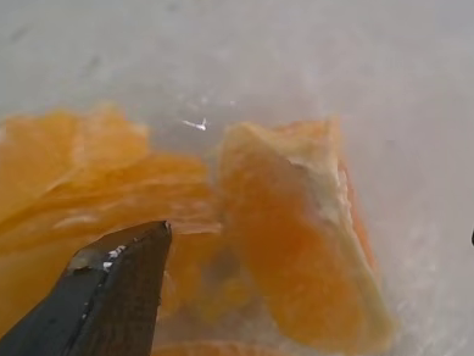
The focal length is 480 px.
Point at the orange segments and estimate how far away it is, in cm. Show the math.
Pixel: (299, 237)
Edges: (263, 126), (328, 351)
Span in the image = √((328 - 263)² + (351 - 126)²) = 234 px
True span ≈ 5.5 cm
Depth = focal length × true span / span in the image = 480 × 5.5 / 234 = 11.3 cm
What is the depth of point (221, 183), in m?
0.112
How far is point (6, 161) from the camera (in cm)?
9.5
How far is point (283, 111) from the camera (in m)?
0.149
